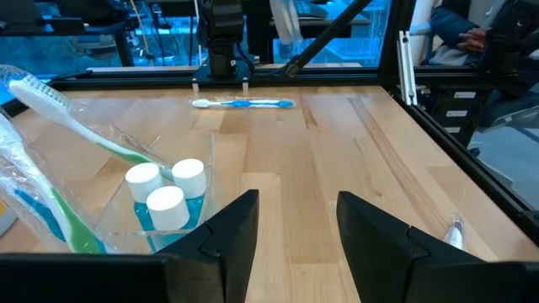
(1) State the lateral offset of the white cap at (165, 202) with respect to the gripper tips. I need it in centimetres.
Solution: left 7.6 cm
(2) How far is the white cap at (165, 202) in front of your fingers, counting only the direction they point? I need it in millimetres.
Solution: about 50 mm
